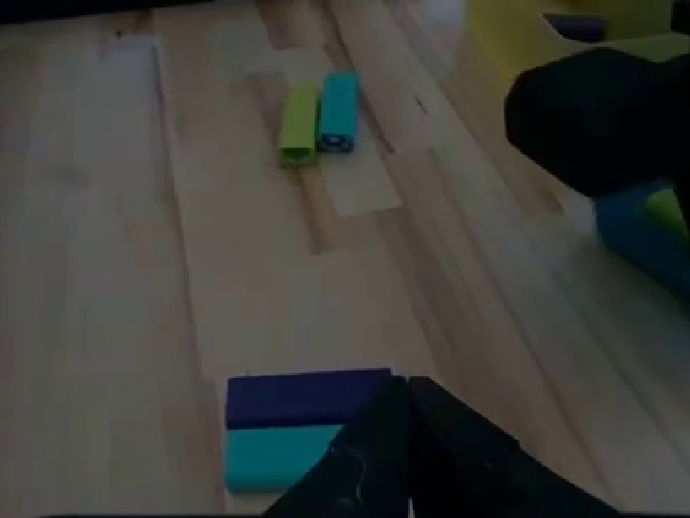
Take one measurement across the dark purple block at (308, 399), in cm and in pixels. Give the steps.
Real size ≈ 2.4 cm
Edges: (307, 373), (310, 423)
Size in the image = √((310 − 307)² + (423 − 373)²) = 50 px
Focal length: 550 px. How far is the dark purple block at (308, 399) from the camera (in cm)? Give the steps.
Depth = focal length × real size / size in the image = 550 × 2.4 / 50 = 26.4 cm
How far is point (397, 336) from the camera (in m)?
0.285
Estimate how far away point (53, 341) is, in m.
0.280
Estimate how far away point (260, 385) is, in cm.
25.3
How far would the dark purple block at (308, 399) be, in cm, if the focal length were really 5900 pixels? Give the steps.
Depth = focal length × real size / size in the image = 5900 × 2.4 / 50 = 283.2 cm
